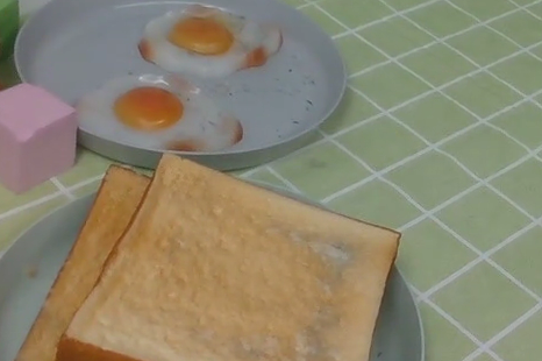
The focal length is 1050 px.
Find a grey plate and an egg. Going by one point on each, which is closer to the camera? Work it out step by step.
Grey plate: at (6, 312), depth ~ 46.5 cm
Egg: at (202, 42), depth ~ 69.3 cm
Depths: 46.5 < 69.3
Closer to the camera: grey plate
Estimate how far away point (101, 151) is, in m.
0.571
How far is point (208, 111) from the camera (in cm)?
63.9
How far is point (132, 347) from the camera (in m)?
0.406
